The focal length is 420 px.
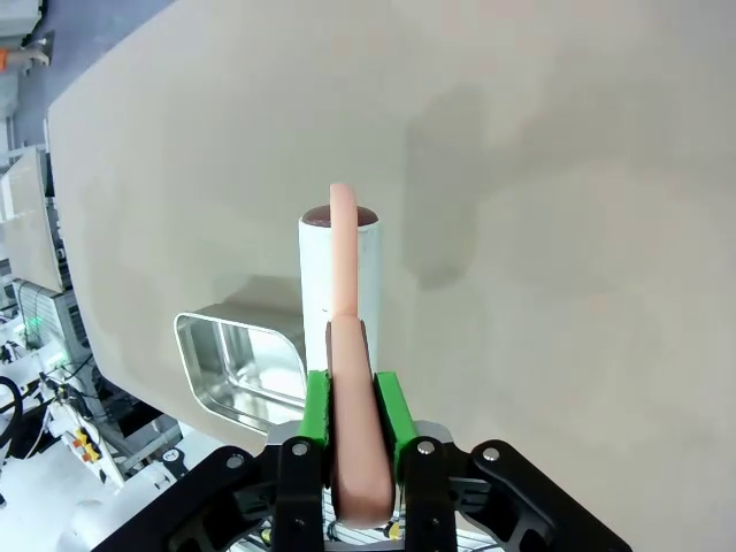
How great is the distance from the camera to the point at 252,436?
527 mm

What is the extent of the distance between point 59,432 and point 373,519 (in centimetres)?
231.0

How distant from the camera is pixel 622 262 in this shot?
0.243 metres

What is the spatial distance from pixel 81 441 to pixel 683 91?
209.2cm

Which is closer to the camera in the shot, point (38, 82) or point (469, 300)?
point (469, 300)

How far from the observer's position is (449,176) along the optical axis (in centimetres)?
28.7

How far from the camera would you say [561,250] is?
262 mm

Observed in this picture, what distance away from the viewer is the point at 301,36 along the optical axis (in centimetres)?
30.3

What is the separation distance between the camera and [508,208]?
0.273 metres

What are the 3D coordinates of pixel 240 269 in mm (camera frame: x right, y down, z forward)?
(-136, -15, 428)

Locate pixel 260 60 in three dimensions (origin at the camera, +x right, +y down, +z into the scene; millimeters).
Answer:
(-98, -202, 331)

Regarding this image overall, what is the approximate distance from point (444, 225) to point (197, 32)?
1.079ft

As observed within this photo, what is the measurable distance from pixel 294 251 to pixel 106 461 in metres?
1.701

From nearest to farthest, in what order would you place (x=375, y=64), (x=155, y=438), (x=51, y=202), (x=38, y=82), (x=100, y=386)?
(x=375, y=64) < (x=51, y=202) < (x=100, y=386) < (x=155, y=438) < (x=38, y=82)

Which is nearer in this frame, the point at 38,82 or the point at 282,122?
the point at 282,122

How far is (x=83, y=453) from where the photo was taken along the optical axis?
1.425 meters

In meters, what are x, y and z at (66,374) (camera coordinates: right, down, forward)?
(-1.230, 0.366, 1.349)

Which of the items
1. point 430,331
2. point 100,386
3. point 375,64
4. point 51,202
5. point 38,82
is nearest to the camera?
point 375,64

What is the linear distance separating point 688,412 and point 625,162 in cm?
19.4

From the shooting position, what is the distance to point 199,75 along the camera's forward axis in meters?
0.373

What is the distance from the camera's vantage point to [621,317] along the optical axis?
0.253 metres

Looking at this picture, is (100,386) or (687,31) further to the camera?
(100,386)

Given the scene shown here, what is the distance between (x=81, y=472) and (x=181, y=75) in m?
3.885
